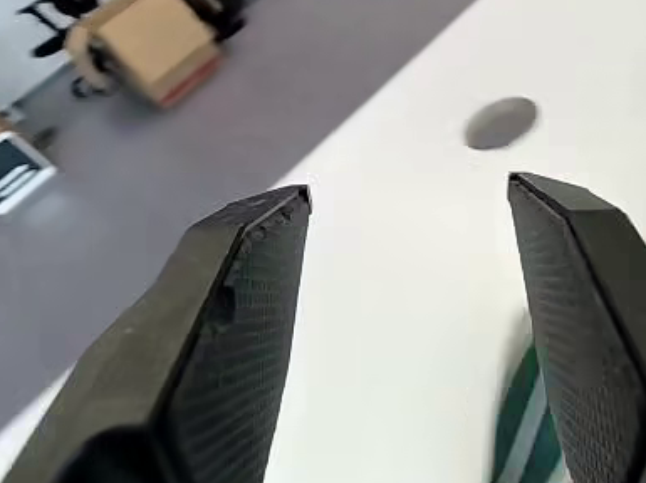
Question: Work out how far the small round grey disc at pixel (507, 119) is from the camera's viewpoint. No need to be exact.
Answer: Looks like 40 centimetres.

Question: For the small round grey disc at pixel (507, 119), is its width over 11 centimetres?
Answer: no

